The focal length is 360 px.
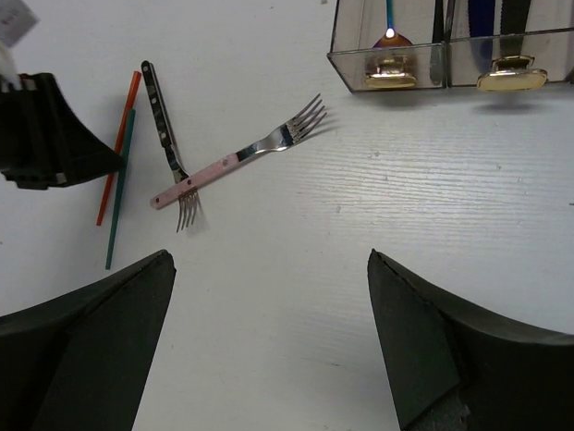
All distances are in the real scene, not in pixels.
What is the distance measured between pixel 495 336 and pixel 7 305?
1.980 ft

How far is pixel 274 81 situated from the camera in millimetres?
351

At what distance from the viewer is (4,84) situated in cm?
29.4

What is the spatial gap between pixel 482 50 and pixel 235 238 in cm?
24.6

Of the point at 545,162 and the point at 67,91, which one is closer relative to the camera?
the point at 545,162

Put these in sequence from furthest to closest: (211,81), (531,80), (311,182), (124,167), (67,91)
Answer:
(67,91)
(124,167)
(211,81)
(311,182)
(531,80)

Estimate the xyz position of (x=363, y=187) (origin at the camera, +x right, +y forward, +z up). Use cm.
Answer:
(6.4, 30.4, 2.4)

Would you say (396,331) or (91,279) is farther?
(91,279)

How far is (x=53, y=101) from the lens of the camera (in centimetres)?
31.6

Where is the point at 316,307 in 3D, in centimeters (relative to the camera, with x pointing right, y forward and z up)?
(2.5, 30.9, -7.9)

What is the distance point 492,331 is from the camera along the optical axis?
0.230ft

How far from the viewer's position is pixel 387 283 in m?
0.122

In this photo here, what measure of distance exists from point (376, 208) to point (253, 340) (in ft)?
0.532

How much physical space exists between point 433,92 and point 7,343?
1.004 ft

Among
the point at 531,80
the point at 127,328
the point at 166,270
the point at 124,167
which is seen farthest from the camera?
the point at 124,167

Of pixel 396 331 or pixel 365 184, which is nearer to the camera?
pixel 396 331

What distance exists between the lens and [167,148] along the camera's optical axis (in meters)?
0.385

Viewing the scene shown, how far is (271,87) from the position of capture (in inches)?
13.84

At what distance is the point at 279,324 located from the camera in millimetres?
321

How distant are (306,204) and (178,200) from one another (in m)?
0.145

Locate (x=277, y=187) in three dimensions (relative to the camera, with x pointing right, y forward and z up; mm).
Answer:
(-9, 337, 26)

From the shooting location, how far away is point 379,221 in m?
0.295

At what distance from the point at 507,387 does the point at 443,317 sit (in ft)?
0.081
